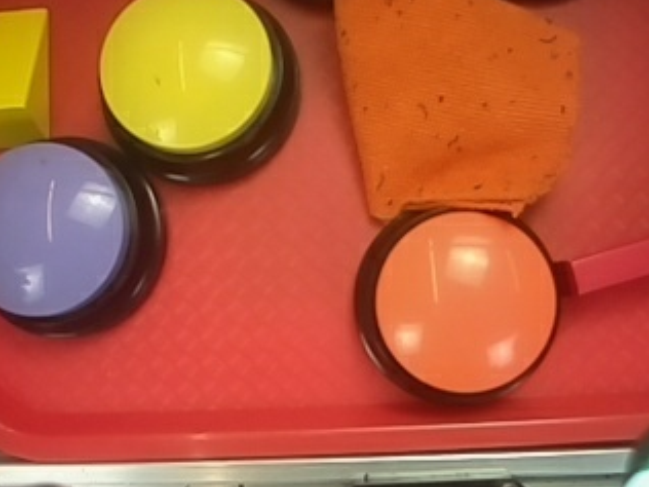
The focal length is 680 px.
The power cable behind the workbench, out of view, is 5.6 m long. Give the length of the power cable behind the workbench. 5.6 m
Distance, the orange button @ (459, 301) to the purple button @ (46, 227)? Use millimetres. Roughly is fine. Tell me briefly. About 164 mm apart.
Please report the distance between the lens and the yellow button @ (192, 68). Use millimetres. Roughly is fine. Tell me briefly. Roughly 274 mm.
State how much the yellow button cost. Can't tell from the photo.
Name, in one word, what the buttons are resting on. Tray
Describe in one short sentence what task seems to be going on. A robot or hand-held gripper seems to be working with colored buttons and other objects, though the exact task isn't clear.
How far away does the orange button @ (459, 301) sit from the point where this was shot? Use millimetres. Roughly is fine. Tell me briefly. It's 260 mm away.
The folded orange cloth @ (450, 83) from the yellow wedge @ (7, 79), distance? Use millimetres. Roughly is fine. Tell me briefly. ~188 mm
